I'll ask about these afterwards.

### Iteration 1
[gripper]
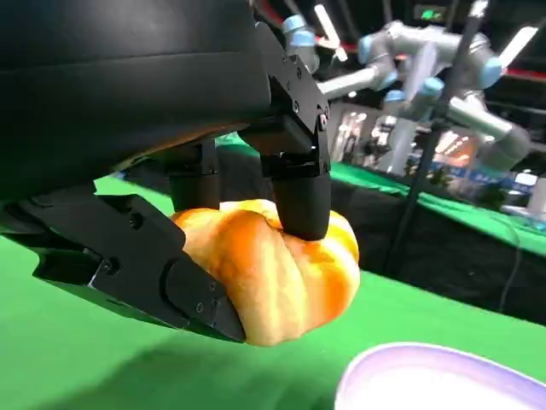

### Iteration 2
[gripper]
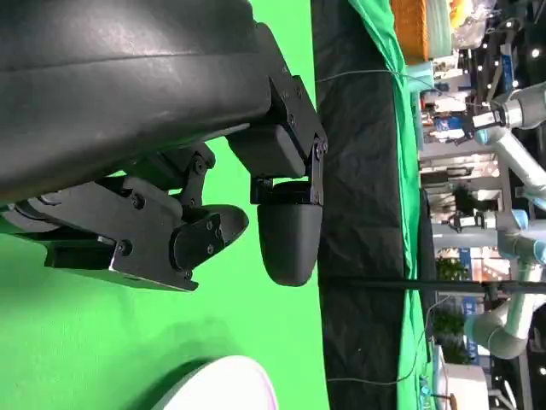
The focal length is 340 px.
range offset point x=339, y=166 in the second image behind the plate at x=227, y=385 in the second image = 61.8 centimeters
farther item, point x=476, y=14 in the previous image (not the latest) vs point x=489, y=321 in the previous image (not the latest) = point x=476, y=14 in the previous image (not the latest)
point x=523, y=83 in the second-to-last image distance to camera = 509.2 centimeters
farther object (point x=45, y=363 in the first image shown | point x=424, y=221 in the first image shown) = point x=424, y=221 in the first image shown
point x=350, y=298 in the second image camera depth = 83.0 centimeters
